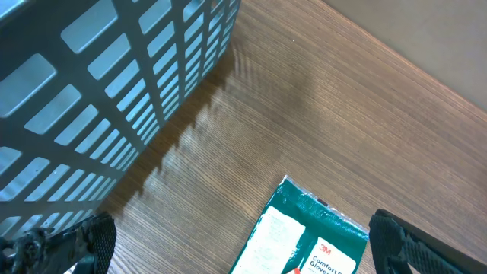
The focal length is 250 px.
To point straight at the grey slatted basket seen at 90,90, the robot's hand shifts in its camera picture up.
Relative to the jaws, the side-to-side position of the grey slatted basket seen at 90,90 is 3.2 in left.
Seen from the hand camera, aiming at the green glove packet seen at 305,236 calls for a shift down.
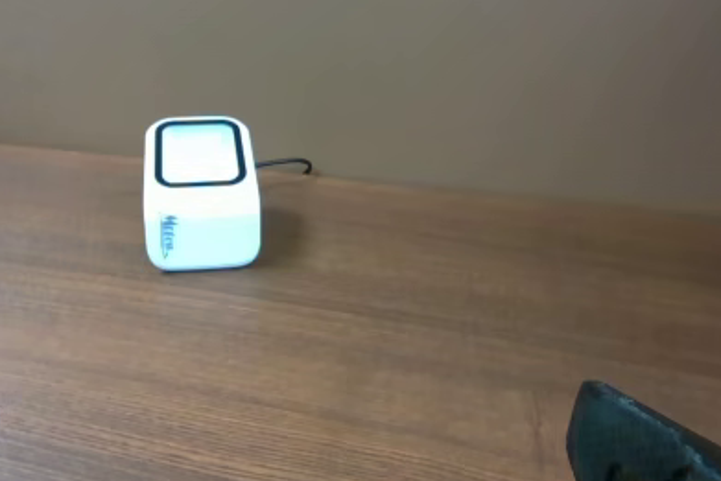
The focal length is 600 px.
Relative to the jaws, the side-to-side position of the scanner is 2.6 in left.
